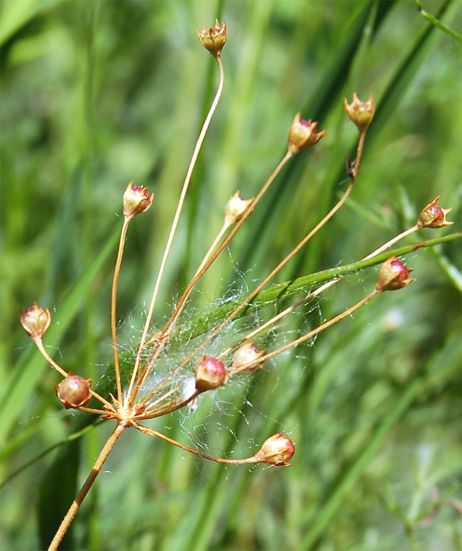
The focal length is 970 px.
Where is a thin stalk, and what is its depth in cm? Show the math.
Pixel: (172, 231)
Edges: (125, 400), (219, 55)
Apparent size = √((219 - 125)² + (400 - 55)²) = 358 px
Real size ≈ 3.8 cm
Distance from the camera = focal length · real size / apparent size = 970 · 3.8 / 358 = 10.3 cm
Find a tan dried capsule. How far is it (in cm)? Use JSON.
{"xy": [276, 450], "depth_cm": 9.9}
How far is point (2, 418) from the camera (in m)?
0.13
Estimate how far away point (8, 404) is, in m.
0.13
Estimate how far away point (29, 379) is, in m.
0.13
